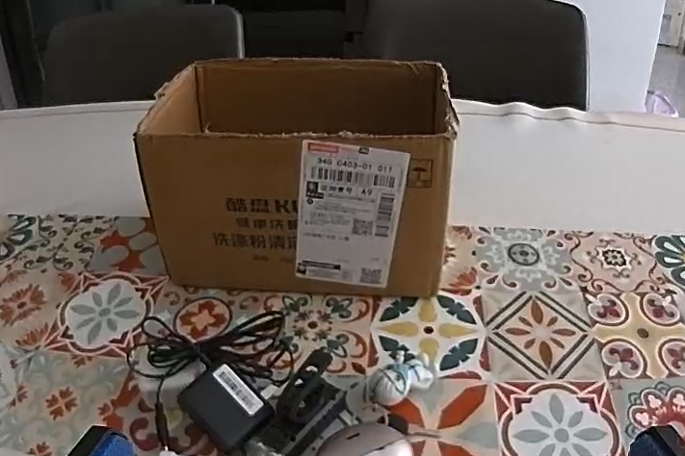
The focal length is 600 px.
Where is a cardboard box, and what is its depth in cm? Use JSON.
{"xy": [240, 139], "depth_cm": 39.8}
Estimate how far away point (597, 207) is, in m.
0.619
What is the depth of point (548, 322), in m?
0.484
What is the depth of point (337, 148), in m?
0.402
